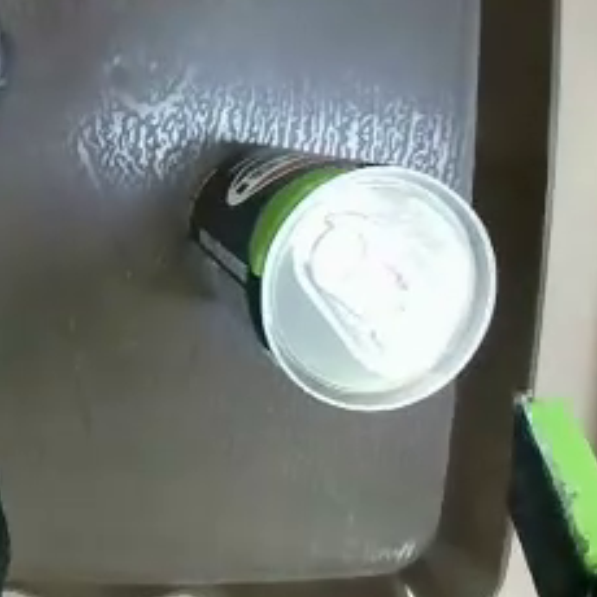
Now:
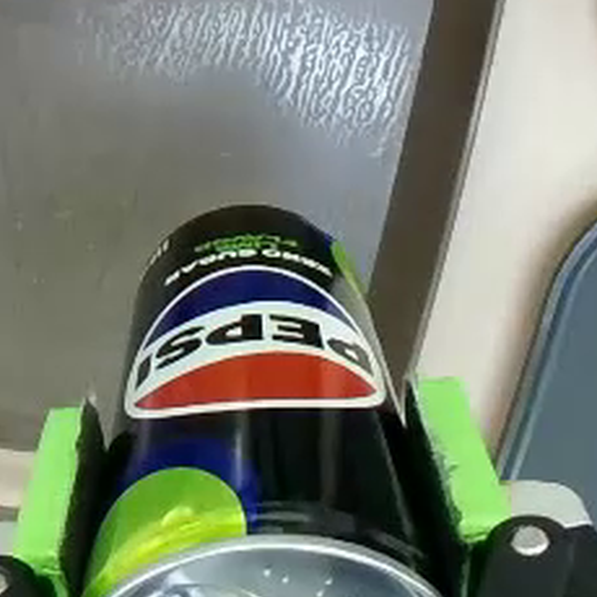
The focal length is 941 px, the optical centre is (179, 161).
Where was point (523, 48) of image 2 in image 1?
[569, 84]
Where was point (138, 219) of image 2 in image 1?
[212, 333]
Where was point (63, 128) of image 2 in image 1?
[115, 248]
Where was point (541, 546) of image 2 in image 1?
on the gripper
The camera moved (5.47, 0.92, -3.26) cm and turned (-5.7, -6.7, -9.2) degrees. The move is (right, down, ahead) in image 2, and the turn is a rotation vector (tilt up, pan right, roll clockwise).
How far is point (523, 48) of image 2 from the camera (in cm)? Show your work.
Match in image 1: (569, 84)
Lens distortion: too large to triangulate
Depth ≈ 32.9 cm
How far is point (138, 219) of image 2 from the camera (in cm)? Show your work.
Match in image 1: (212, 333)
Lens distortion: small
Corrected for the turn = (212, 333) rotated by (5.7, 6.7, 9.2) degrees = (301, 251)
Shift in x = 301 - 138 = 163 px
Pixels from centre = 301 - 179 = 122 px
Depth = (focal length * move right - pixels from centre * move ahead) / shift = (941 * 5.47 - 122 * (-3.26)) / 163 = (5147.27 - (-397.72)) / 163 = 5544.99 / 163 = 34.0 cm
